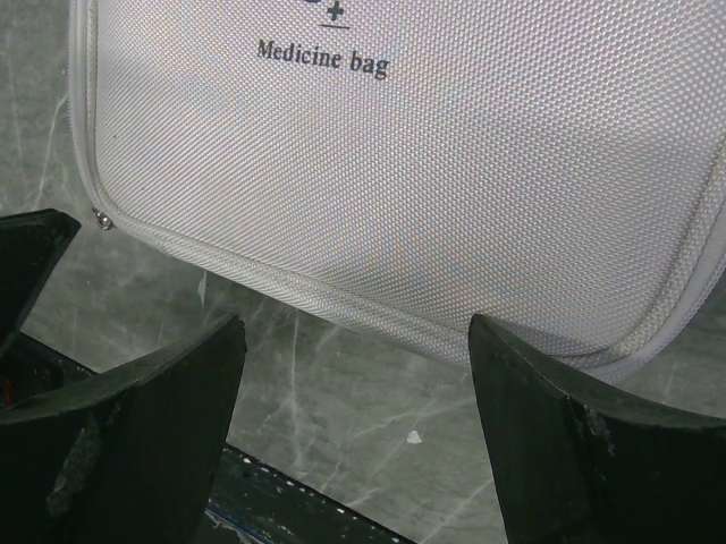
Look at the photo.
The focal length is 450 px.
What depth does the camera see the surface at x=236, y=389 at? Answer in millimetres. It's about 140 millimetres away.
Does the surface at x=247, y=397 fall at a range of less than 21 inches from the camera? yes
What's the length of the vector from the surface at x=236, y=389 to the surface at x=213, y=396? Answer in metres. About 0.02 metres.
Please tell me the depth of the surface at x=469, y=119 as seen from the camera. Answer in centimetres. Roughly 13 centimetres.
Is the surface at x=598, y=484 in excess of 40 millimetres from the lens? yes
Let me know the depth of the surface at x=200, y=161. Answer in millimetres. It's about 176 millimetres away.
